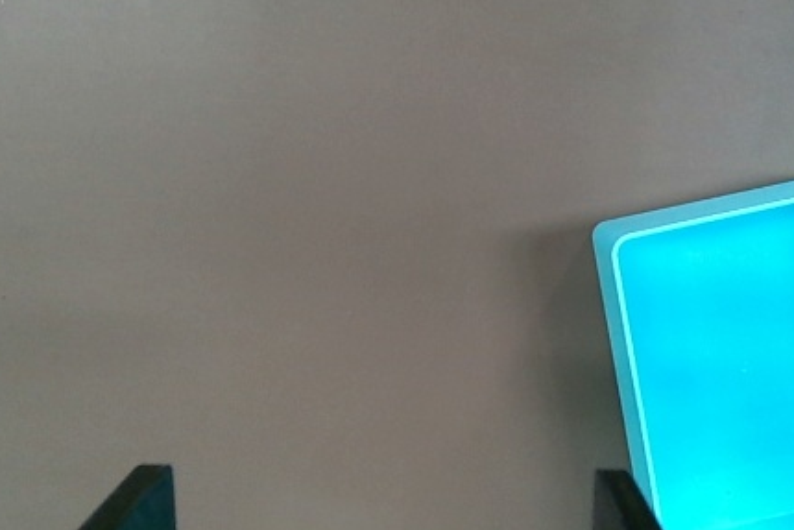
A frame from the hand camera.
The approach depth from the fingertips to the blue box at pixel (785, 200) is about 34.9 centimeters.
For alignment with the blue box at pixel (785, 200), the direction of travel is right.
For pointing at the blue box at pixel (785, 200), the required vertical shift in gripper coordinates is up.
